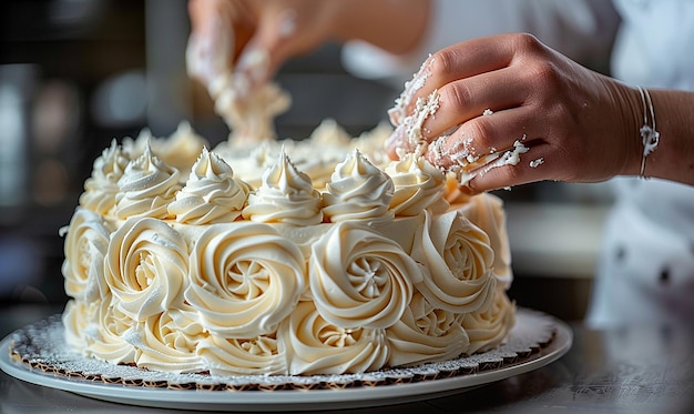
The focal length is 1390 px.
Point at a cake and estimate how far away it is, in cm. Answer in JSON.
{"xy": [281, 258], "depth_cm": 68.9}
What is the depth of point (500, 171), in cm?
72.3
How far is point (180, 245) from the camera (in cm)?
70.2
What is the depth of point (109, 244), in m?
0.72
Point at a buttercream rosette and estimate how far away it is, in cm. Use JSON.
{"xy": [244, 279], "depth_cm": 69.6}
